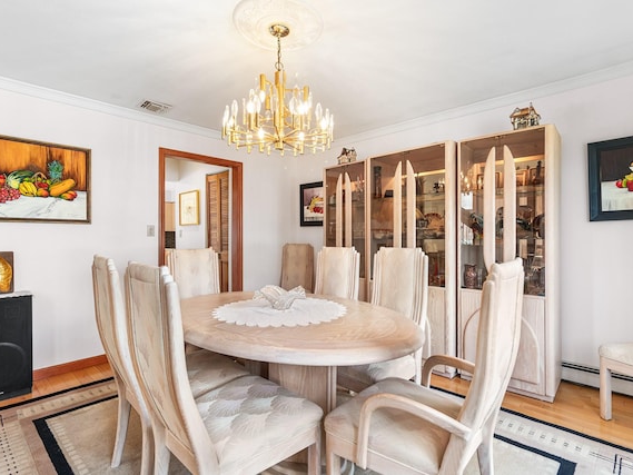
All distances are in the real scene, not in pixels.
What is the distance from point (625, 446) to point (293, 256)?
3231mm

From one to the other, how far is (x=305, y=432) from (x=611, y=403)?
2198 mm

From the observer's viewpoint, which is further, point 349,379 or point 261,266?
point 261,266

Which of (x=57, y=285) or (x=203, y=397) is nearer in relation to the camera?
(x=203, y=397)

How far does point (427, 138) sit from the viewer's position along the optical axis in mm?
3473

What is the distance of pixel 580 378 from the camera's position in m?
2.65

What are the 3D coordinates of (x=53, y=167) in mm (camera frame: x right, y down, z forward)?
(-2149, -574, 2916)

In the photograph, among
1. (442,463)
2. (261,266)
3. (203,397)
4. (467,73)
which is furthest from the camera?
(261,266)

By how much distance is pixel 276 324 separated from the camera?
1.63 m

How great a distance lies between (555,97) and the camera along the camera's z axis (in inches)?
107

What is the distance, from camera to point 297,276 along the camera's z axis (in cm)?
422

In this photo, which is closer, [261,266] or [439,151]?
[439,151]

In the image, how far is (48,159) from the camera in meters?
2.90

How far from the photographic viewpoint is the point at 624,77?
95.8 inches

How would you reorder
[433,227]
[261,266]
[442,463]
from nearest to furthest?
[442,463] < [433,227] < [261,266]

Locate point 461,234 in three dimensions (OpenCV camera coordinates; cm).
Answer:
(121, -3, 290)

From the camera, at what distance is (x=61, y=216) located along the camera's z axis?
9.69 feet

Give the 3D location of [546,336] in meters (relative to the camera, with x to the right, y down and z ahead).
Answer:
(1.62, 0.70, 2.43)

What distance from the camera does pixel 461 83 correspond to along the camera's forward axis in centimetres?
271

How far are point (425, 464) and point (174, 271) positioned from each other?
216 centimetres

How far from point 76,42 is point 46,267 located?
1764mm

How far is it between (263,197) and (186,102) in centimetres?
157

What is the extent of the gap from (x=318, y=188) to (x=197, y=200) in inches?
84.5
